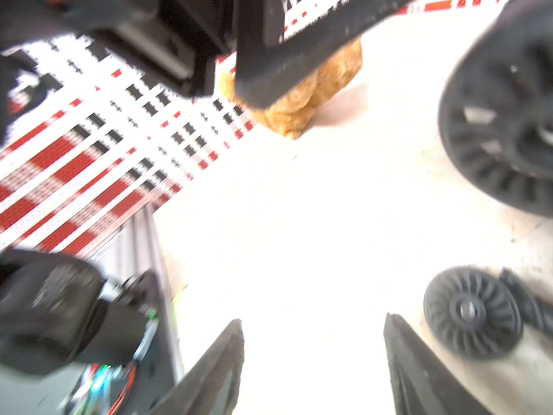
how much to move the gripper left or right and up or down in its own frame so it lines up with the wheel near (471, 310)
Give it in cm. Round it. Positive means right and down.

(11, 5)

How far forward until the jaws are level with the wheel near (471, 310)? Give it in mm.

56

